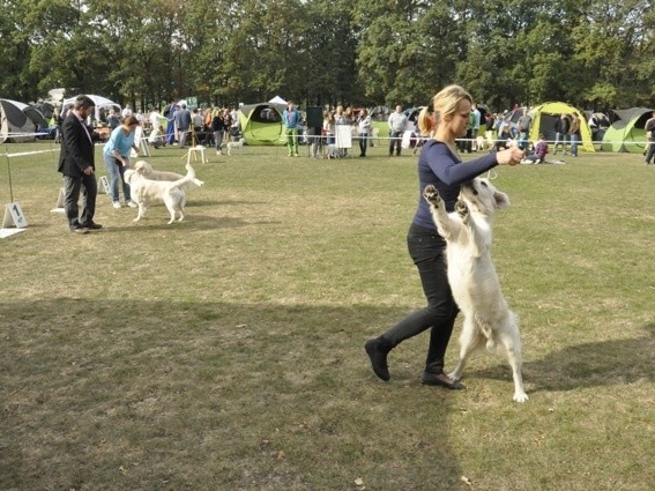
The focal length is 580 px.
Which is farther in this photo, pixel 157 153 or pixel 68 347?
pixel 157 153

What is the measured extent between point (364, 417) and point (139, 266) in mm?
4237

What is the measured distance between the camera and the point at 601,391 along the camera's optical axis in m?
3.74

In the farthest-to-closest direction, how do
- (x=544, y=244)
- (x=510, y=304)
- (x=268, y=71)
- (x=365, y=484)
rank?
(x=268, y=71) → (x=544, y=244) → (x=510, y=304) → (x=365, y=484)

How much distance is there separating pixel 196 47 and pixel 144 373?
55.3 metres

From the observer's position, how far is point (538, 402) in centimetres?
362

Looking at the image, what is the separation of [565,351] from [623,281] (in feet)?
7.06

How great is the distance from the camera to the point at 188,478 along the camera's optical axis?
2.90 m

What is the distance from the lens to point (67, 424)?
342cm

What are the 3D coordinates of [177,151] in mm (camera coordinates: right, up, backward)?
(-5908, 3682, -22935)

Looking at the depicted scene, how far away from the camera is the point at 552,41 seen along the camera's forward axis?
50.8 meters

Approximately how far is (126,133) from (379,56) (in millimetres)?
46331

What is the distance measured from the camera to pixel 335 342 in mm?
4605

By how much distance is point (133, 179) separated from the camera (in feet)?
30.6

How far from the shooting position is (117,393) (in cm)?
379

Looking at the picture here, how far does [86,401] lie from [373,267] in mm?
3730

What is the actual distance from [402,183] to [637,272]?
26.2ft

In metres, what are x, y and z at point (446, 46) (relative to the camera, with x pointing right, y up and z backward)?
(10.86, 18.12, -52.78)

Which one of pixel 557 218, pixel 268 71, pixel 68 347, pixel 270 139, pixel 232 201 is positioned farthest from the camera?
pixel 268 71

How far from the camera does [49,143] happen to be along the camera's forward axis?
28410 millimetres

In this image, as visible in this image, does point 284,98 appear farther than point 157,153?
Yes

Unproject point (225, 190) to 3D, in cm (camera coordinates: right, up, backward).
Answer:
(-224, 122, -1285)

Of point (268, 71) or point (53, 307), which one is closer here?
point (53, 307)
